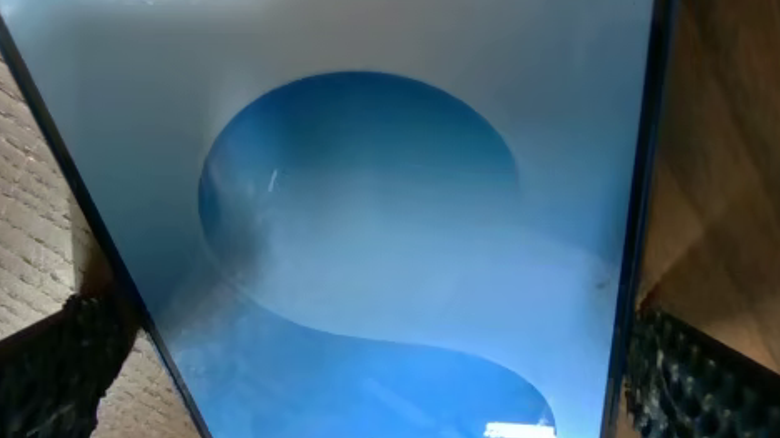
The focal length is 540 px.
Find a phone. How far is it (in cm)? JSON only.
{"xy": [329, 34], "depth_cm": 6.3}
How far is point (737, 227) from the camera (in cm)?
8.5
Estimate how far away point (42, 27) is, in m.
0.063
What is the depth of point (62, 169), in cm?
7.7
